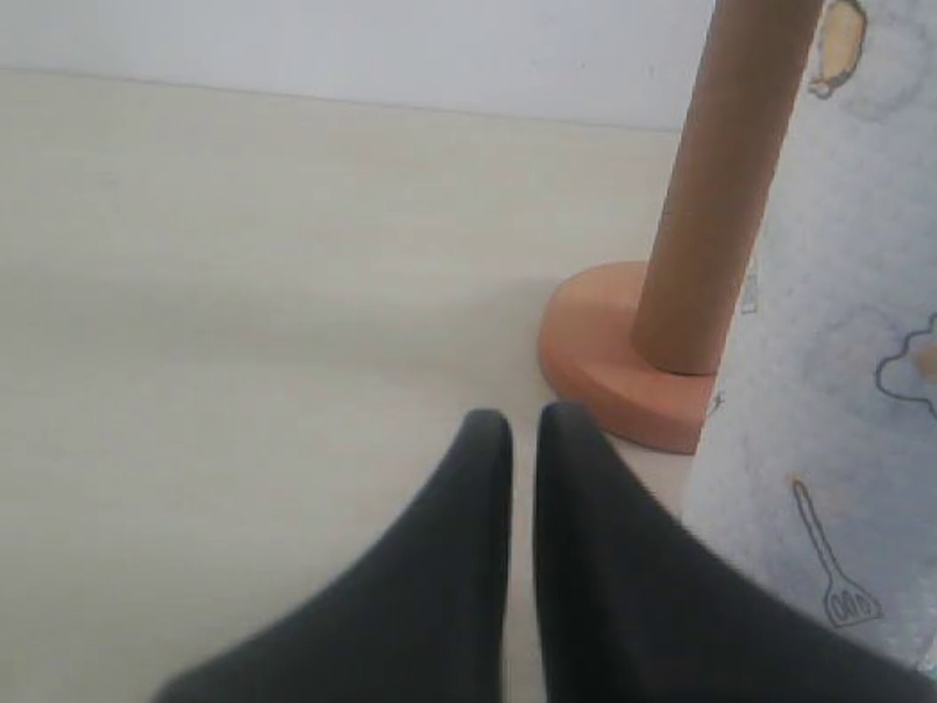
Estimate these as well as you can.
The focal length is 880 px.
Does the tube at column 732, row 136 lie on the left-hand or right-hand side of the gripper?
right
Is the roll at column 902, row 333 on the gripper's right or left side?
right
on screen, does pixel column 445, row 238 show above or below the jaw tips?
above
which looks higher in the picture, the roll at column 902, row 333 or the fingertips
the roll at column 902, row 333
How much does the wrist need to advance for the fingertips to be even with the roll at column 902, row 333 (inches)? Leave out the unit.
2.3
